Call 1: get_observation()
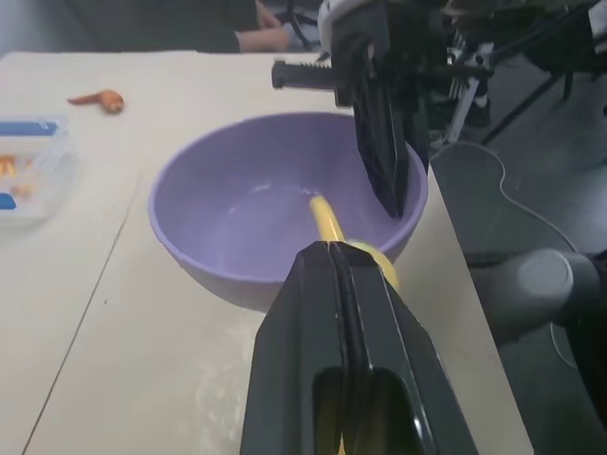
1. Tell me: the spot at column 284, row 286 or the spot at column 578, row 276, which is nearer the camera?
spot at column 284, row 286
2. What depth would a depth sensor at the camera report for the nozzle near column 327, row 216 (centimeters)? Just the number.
14.2
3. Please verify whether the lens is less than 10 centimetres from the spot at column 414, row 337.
Yes.
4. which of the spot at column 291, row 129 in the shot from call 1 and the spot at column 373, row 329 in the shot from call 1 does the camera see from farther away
spot at column 291, row 129 in the shot from call 1
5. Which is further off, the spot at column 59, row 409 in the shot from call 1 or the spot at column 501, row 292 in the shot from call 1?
spot at column 501, row 292 in the shot from call 1
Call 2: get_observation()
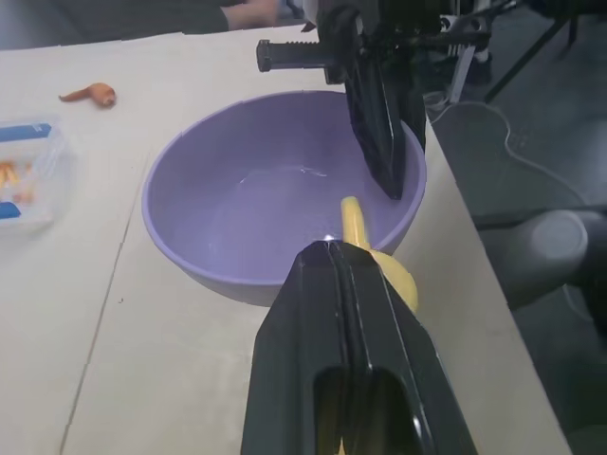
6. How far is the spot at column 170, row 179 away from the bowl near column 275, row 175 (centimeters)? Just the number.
6.6
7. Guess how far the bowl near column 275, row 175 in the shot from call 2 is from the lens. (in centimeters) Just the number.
24.0
